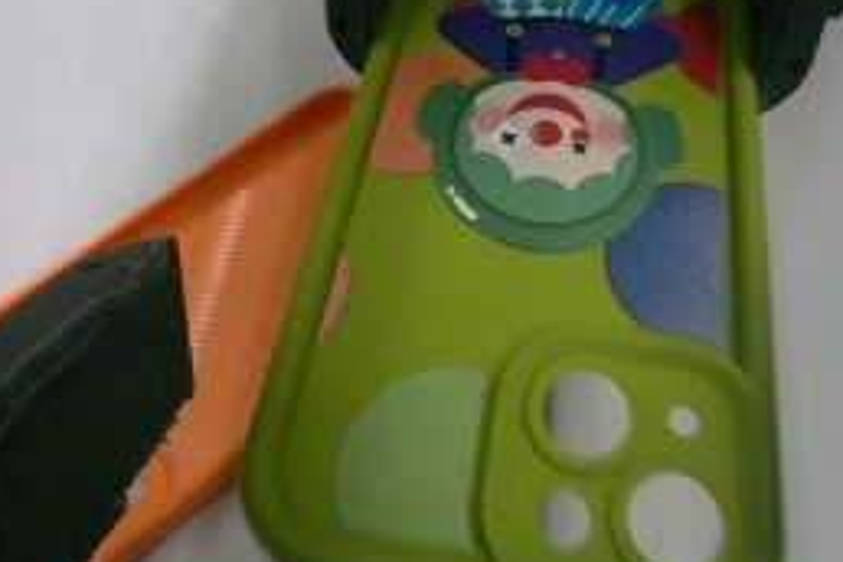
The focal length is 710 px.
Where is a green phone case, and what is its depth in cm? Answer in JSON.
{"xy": [544, 266], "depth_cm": 10.0}
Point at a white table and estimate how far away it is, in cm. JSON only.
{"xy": [17, 21], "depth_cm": 24.8}
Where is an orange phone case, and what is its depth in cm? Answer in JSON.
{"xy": [214, 298], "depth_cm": 19.7}
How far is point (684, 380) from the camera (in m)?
0.090
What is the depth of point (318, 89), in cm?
21.8
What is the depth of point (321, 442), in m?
0.087
